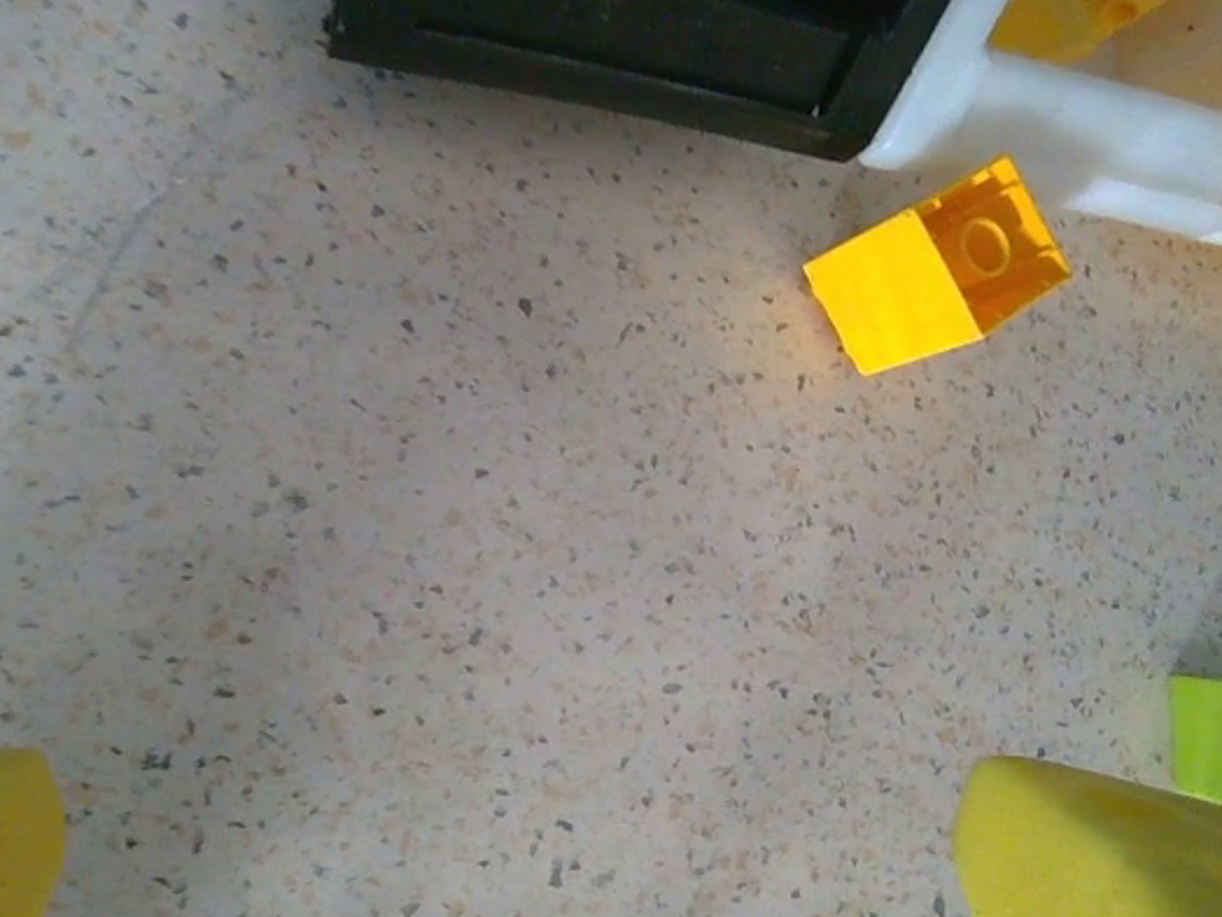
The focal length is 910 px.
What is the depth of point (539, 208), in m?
0.210
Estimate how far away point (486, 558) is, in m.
0.197
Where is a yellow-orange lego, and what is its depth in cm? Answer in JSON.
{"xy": [908, 292], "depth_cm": 20.0}
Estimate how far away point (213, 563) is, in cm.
18.1
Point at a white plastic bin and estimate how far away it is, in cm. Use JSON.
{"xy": [1127, 136], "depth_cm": 21.0}
